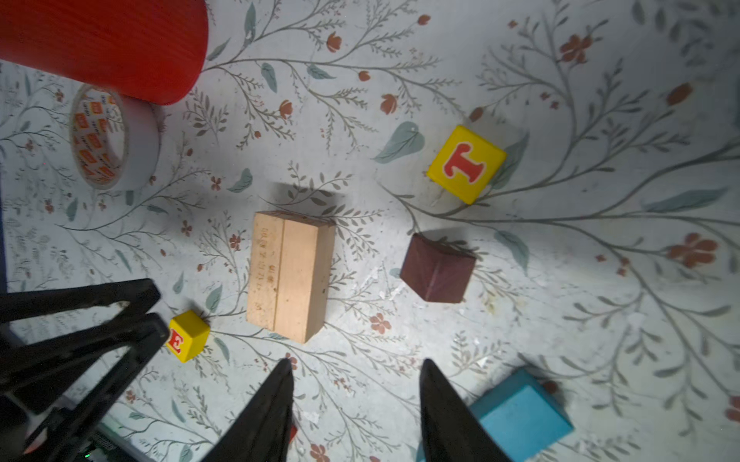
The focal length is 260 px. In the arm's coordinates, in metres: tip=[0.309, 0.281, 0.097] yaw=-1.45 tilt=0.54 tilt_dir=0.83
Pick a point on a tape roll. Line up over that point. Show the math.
Tape roll: at (114, 139)
Going straight down, the gripper lands at: (400, 298)
Error right in the picture ≈ -0.292 m
Error up in the picture ≈ 0.122 m
Picture right, in the arm's axes = (cos(yaw), sin(yaw)) = (cos(-1.45), sin(-1.45)) = (0.121, -0.993)
Picture up, in the arm's axes = (-sin(yaw), cos(yaw)) = (0.993, 0.121)
Move = error right × picture right + error up × picture up = -0.292 × (0.121, -0.993) + 0.122 × (0.993, 0.121) = (0.086, 0.305) m
Goal = tip + move = (0.309, 0.281) + (0.086, 0.305) = (0.395, 0.586) m
Distance to move = √(0.086² + 0.305²) = 0.317 m
Lined up before the move (within 0.02 m)? 0.317 ≥ 0.02, so no
